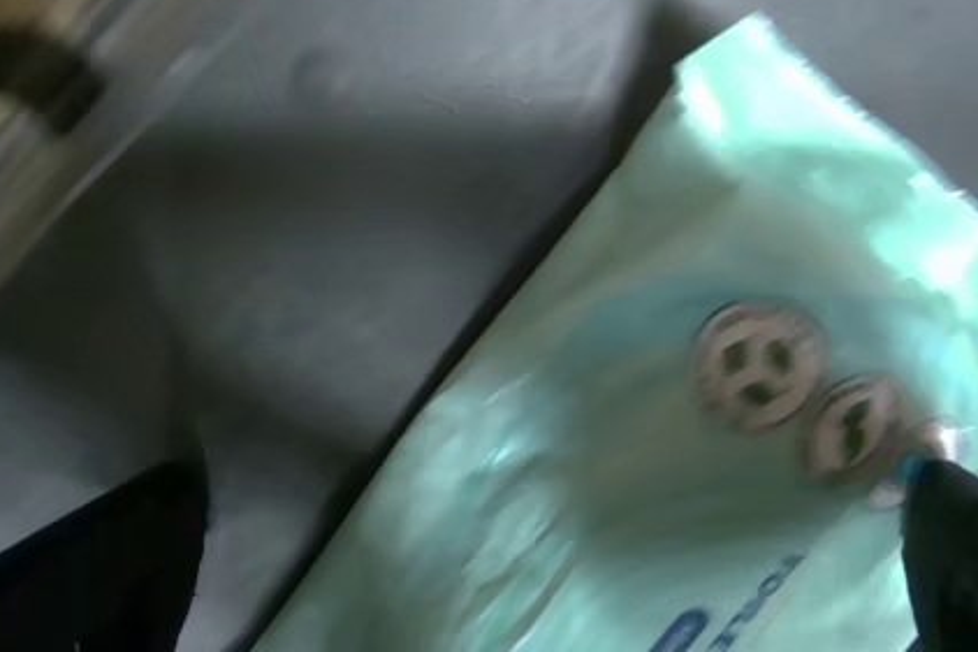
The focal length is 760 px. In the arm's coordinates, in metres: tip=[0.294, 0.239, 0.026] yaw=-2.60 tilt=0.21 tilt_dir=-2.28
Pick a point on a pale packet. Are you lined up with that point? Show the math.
Pale packet: at (721, 421)
Going straight down, the gripper lands at: (530, 503)
Error right in the picture ≈ 0.022 m
Error up in the picture ≈ 0.013 m
Picture right, in the arm's axes = (cos(yaw), sin(yaw)) = (cos(-2.60), sin(-2.60)) = (-0.857, -0.516)
Picture up, in the arm's axes = (-sin(yaw), cos(yaw)) = (0.516, -0.857)
Move = error right · picture right + error up · picture up = 0.022 · (-0.857, -0.516) + 0.013 · (0.516, -0.857) = (-0.012, -0.022) m
Goal = tip + move = (0.294, 0.239) + (-0.012, -0.022) = (0.282, 0.217) m
Length of the move = √((-0.012)² + (-0.022)²) = 0.025 m
Lined up (within 0.02 m)? 0.025 ≥ 0.02, so no
